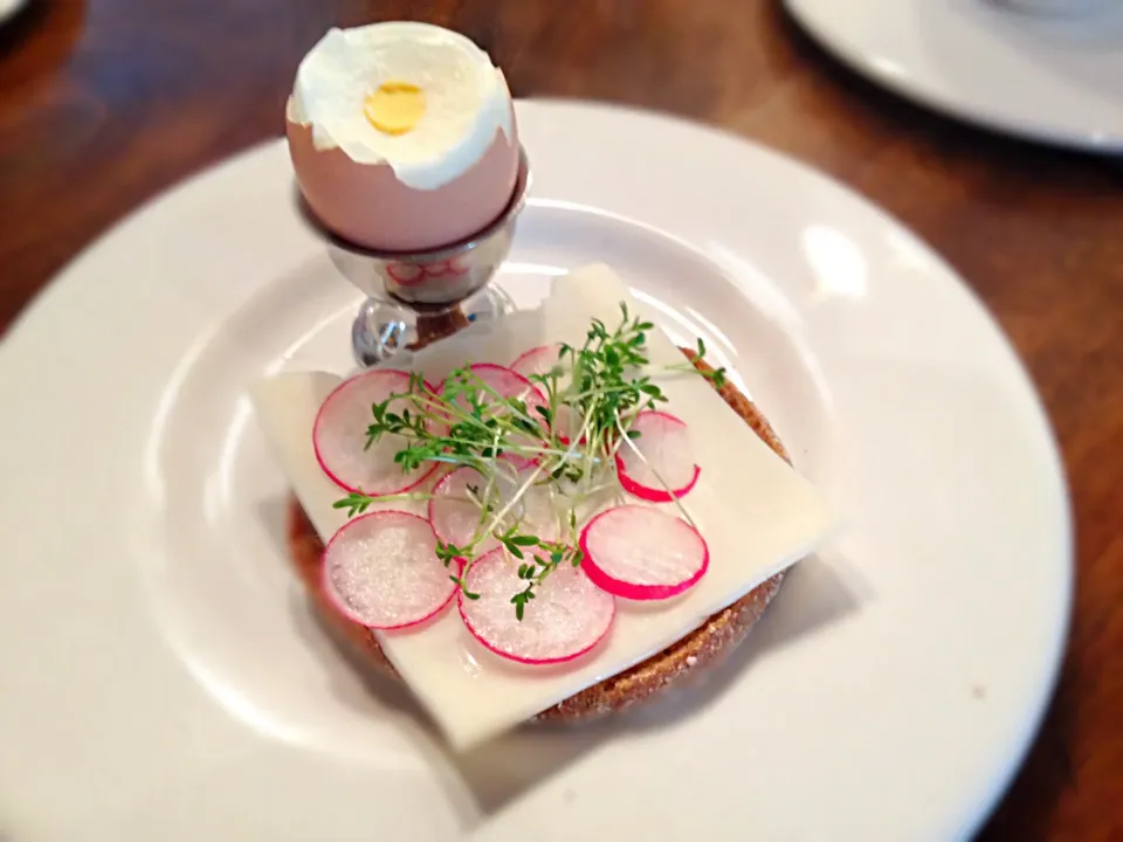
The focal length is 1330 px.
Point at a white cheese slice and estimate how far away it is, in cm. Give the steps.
Location: (722, 509)
Opposite edges: (315, 523), (825, 509)
Size in the image = √((825 - 315)² + (523 - 509)²) = 510 px
True size ≈ 10.5 cm
Depth = focal length · true size / size in the image = 1330 · 10.5 / 510 = 27.4 cm
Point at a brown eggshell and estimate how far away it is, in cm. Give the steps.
Location: (395, 202)
Opposite edges: (302, 188), (508, 200)
Size in the image = √((508 - 302)² + (200 - 188)²) = 206 px
True size ≈ 4.3 cm
Depth = focal length · true size / size in the image = 1330 · 4.3 / 206 = 27.8 cm
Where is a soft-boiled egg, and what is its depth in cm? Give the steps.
Location: (402, 135)
Opposite edges: (309, 53), (494, 219)
Size in the image = √((494 - 309)² + (219 - 53)²) = 249 px
True size ≈ 5.1 cm
Depth = focal length · true size / size in the image = 1330 · 5.1 / 249 = 27.2 cm
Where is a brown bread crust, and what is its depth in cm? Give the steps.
Location: (607, 689)
Opposite edges: (319, 615), (769, 601)
Size in the image = √((769 - 319)² + (615 - 601)²) = 450 px
True size ≈ 9.2 cm
Depth = focal length · true size / size in the image = 1330 · 9.2 / 450 = 27.2 cm
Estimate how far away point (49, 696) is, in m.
0.269
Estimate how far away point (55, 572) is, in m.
0.286
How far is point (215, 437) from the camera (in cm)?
31.9
